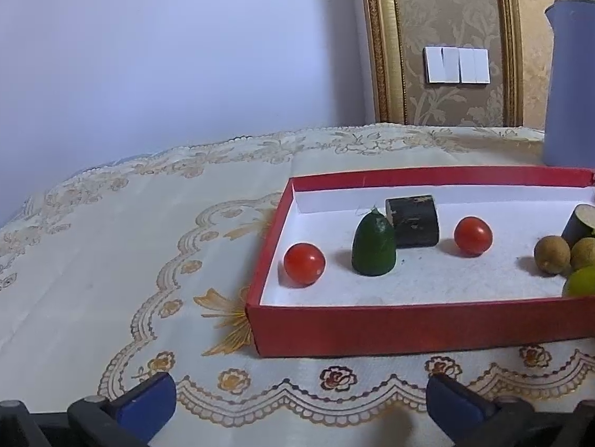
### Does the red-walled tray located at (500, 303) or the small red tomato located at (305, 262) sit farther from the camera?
The small red tomato.

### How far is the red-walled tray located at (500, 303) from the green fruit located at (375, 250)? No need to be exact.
Roughly 4 inches.

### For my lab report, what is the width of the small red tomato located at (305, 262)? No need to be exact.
Roughly 1 inch.

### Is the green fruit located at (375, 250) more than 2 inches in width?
No.

